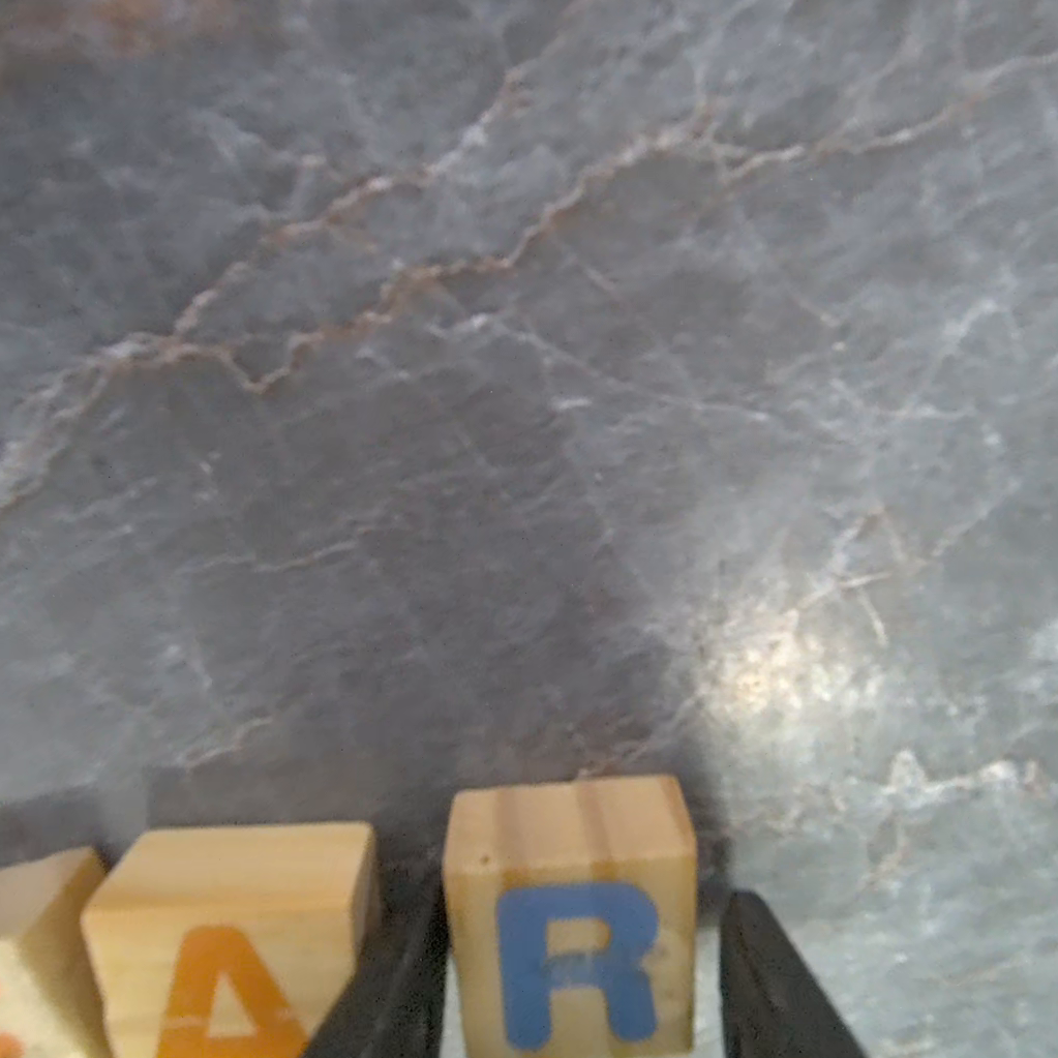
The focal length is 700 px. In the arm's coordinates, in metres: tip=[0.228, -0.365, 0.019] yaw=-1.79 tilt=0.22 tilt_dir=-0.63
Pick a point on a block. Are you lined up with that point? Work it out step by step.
Block: at (572, 869)
Spot straight below the gripper: (561, 937)
Error right in the image: about 0.000 m
Error up in the image: about 0.019 m
Image right, in the arm's axes = (cos(yaw), sin(yaw)) = (cos(-1.79), sin(-1.79)) = (-0.217, -0.976)
Image up, in the arm's axes = (-sin(yaw), cos(yaw)) = (0.976, -0.217)
Move = error right * image right + error up * image up = 0.000 * (-0.217, -0.976) + 0.019 * (0.976, -0.217) = (0.019, -0.004) m
New position = tip + move = (0.228, -0.365) + (0.019, -0.004) = (0.247, -0.369) m
Length of the move = sqrt(0.019^2 + (-0.004)^2) = 0.019 m
Lined up (within 0.02 m)? 0.019 < 0.02, so yes
